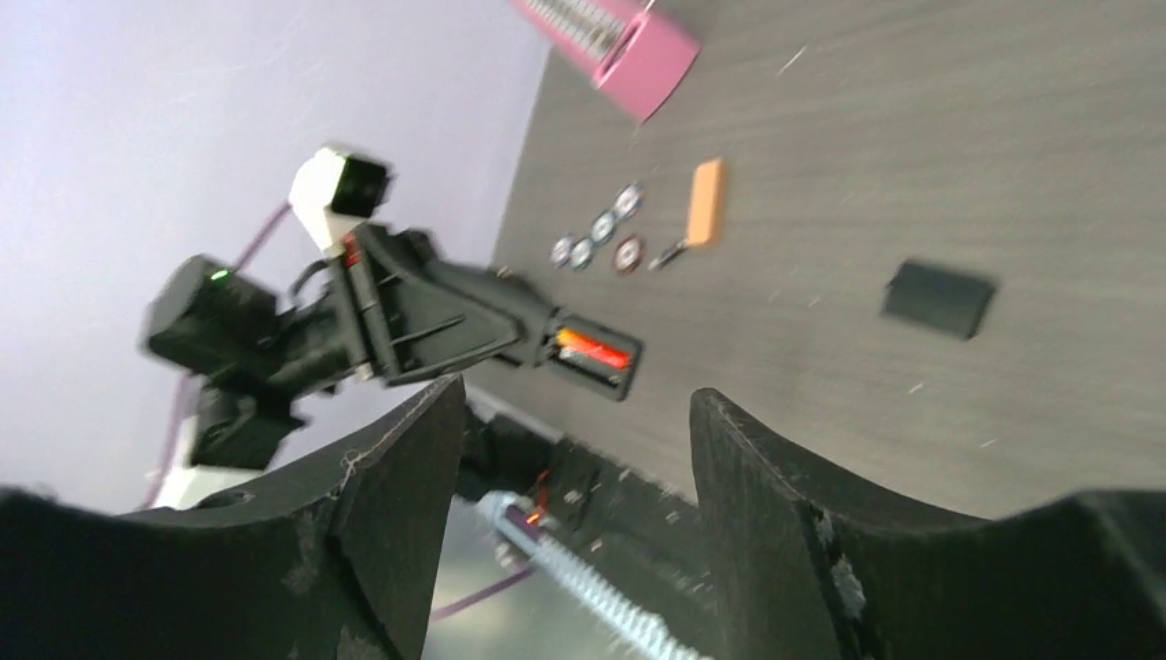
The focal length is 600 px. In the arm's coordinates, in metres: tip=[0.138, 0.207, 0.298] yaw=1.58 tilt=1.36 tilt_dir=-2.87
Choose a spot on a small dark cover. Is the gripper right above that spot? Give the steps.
Small dark cover: at (937, 296)
Going straight down, the gripper lands at: (987, 481)
Gap right in the image: about -0.002 m
Gap up in the image: about 0.109 m
Image right, in the arm's axes = (cos(yaw), sin(yaw)) = (cos(1.58), sin(1.58)) = (-0.009, 1.000)
Image up, in the arm's axes = (-sin(yaw), cos(yaw)) = (-1.000, -0.009)
Move = gap right * image right + gap up * image up = -0.002 * (-0.009, 1.000) + 0.109 * (-1.000, -0.009) = (-0.109, -0.003) m
Goal = tip + move = (0.138, 0.207) + (-0.109, -0.003) = (0.029, 0.204) m
Distance to move = sqrt((-0.109)^2 + (-0.003)^2) = 0.109 m
Lined up (within 0.02 m)? 0.109 >= 0.02, so no
